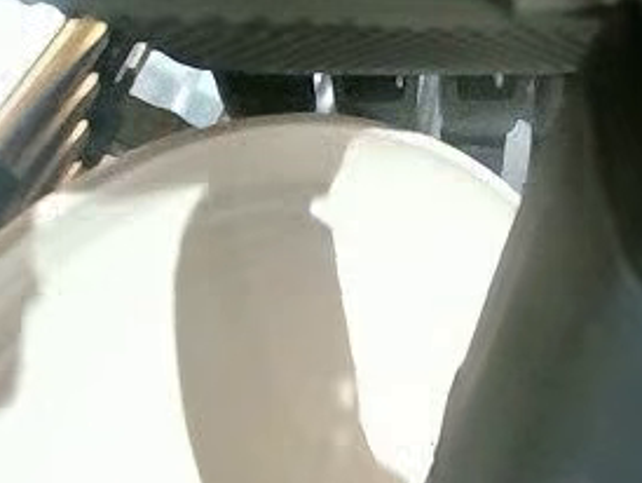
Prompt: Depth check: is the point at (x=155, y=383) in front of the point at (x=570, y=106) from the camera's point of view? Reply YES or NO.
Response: NO

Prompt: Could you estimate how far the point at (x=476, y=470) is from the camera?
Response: The point at (x=476, y=470) sits about 7.1 cm away.

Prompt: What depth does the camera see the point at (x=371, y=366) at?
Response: 16.5 cm from the camera.

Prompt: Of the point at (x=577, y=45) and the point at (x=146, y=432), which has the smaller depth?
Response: The point at (x=577, y=45) is nearer the lens.

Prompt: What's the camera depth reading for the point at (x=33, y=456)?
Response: Close to 14.0 cm.

